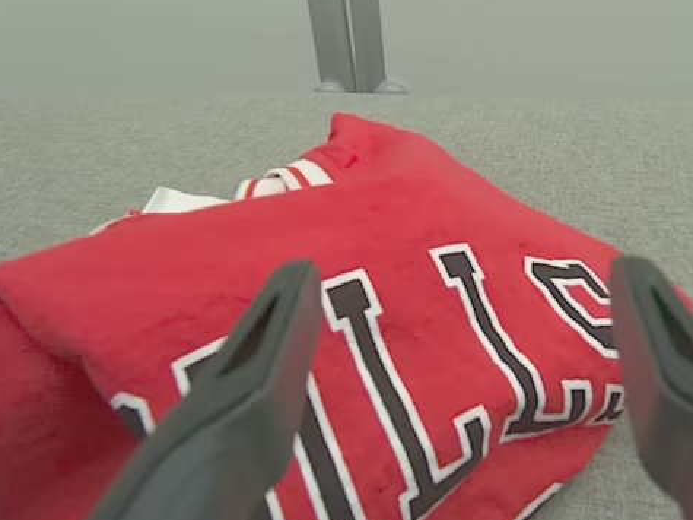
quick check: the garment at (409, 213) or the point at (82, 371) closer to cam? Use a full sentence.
Looking at the garment at (409, 213) and the point at (82, 371), the camera sits closer to the point at (82, 371).
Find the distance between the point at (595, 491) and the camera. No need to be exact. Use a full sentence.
From where the picture was taken, the point at (595, 491) is about 0.20 metres away.
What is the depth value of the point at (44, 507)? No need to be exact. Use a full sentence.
The z-distance from the camera to the point at (44, 507) is 0.19 metres.
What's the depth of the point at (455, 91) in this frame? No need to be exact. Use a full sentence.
The distance from the camera to the point at (455, 91) is 0.76 metres.
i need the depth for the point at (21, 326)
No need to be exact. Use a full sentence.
In this image, the depth of the point at (21, 326) is roughly 0.16 metres.
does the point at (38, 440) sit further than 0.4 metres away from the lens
No
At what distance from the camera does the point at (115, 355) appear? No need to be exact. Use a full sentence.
The point at (115, 355) has a depth from the camera of 0.16 metres.
